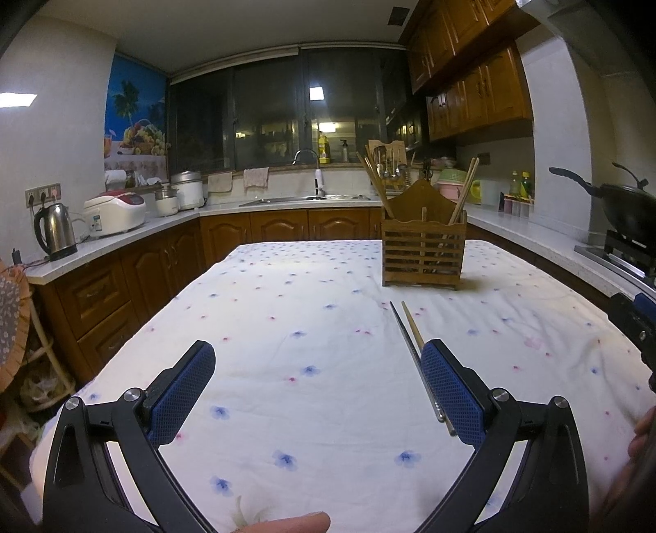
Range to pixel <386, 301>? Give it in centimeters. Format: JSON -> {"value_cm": 36.9}
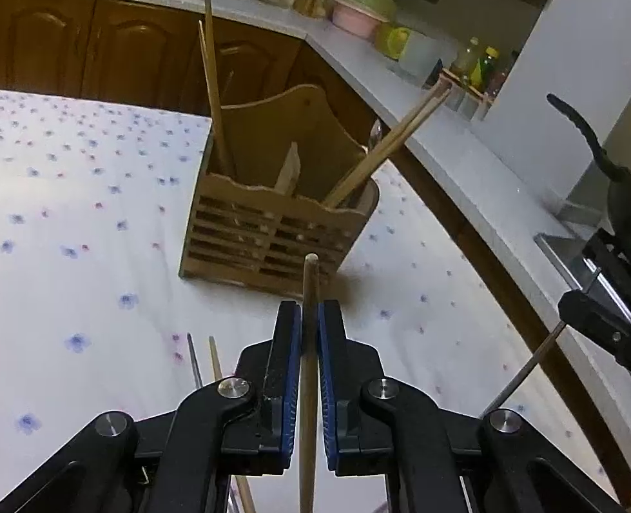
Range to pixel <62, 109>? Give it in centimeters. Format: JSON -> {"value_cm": 44.6}
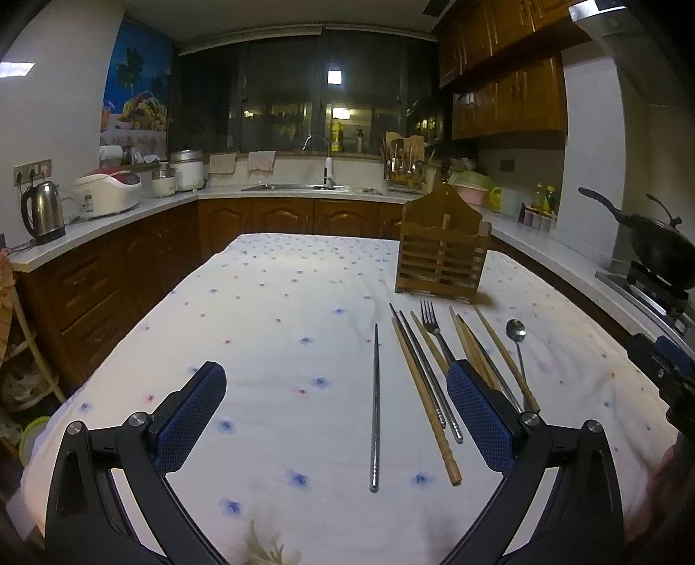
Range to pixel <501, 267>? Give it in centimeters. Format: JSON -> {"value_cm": 57.7}
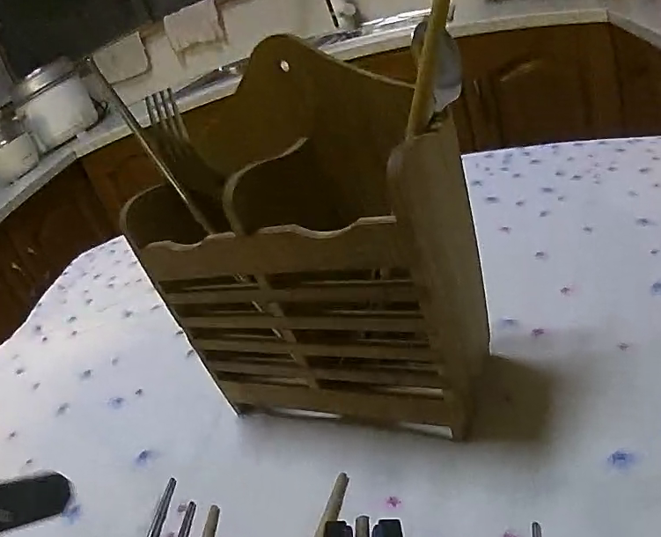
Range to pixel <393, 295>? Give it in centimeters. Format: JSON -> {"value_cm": 20.4}
